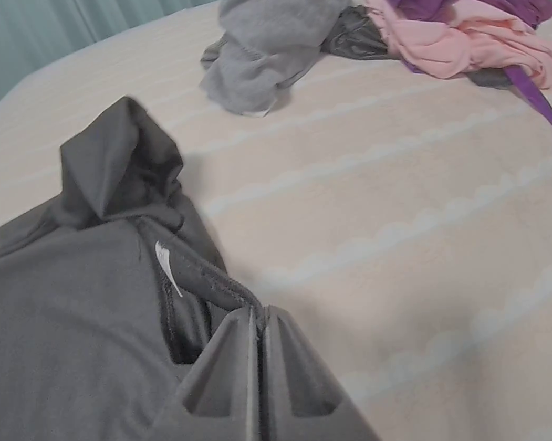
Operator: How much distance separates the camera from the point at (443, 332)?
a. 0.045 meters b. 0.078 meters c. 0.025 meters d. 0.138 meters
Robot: d
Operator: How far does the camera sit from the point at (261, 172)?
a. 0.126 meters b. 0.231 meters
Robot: b
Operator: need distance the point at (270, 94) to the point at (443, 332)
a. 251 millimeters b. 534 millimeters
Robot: a
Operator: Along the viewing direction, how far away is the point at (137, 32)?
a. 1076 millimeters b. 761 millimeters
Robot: b
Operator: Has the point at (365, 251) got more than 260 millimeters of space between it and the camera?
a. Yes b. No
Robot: b
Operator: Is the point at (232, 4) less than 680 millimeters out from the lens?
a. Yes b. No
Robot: a
